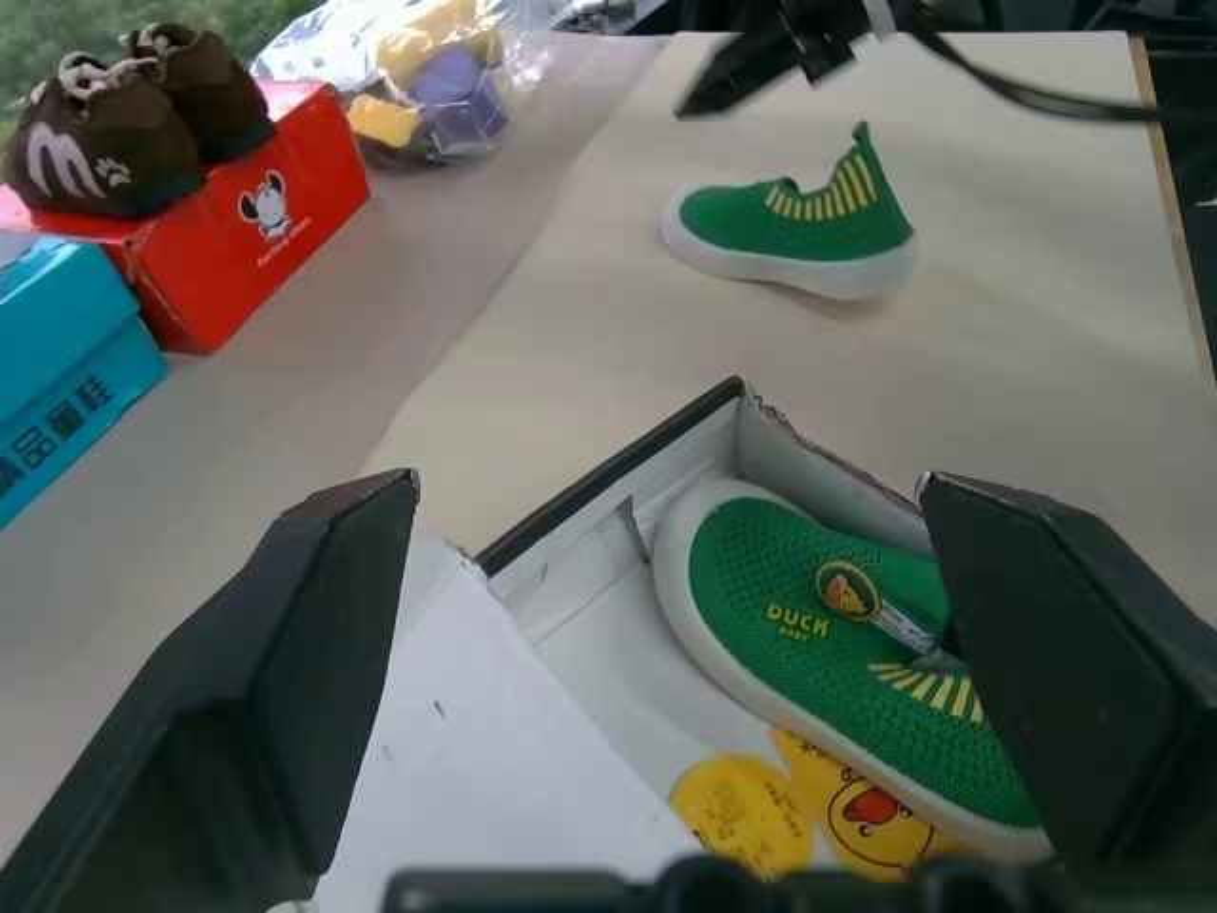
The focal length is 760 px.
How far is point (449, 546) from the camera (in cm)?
22.9
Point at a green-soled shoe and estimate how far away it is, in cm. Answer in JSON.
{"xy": [839, 238], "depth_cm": 37.5}
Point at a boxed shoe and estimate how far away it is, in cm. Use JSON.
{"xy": [204, 261], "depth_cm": 41.9}
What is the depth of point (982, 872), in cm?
4.9
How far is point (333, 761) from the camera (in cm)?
7.3
